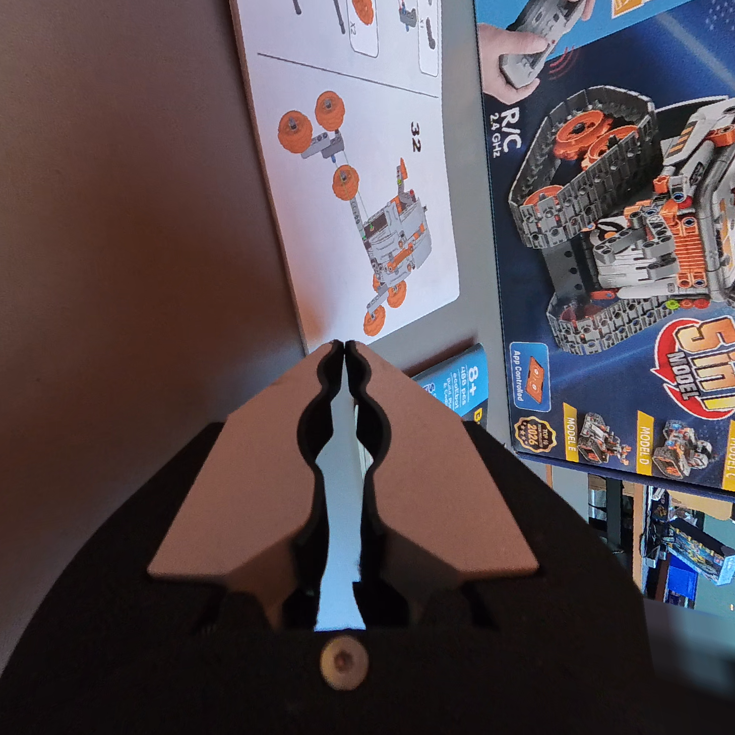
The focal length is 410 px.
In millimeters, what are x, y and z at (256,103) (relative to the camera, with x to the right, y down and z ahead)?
(-35, -82, 129)

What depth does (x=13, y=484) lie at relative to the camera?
86mm

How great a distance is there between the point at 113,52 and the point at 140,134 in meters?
0.018

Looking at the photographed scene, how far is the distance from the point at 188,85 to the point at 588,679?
6.05 inches

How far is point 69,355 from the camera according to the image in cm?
9.3

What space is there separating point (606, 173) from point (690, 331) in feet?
0.320

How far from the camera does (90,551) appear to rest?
6.5 centimetres

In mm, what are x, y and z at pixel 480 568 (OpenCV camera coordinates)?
(18, 32, 65)

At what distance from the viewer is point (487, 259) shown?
0.273 m

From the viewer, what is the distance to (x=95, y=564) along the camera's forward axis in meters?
0.063

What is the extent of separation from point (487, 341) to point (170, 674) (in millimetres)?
264

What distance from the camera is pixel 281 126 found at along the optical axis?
0.137 m

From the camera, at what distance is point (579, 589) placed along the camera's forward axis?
0.205 feet

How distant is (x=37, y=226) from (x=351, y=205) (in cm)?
10.8

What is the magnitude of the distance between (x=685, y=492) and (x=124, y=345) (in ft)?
1.052

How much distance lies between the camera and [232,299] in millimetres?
127

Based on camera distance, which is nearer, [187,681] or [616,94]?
[187,681]

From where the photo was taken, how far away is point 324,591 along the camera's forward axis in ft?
0.544

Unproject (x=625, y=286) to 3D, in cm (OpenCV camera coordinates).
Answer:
(14.7, -4.6, 24.1)

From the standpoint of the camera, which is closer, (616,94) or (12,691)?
(12,691)
